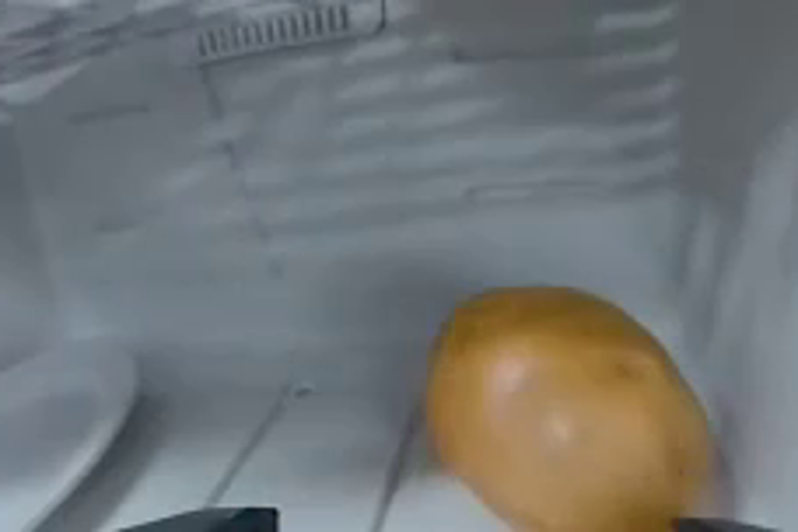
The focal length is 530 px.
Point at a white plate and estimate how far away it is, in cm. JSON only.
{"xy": [22, 439], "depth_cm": 17.8}
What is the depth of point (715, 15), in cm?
14.4
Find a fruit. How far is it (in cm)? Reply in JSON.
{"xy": [561, 407], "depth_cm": 12.7}
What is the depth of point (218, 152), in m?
0.233
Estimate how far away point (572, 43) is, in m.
0.195
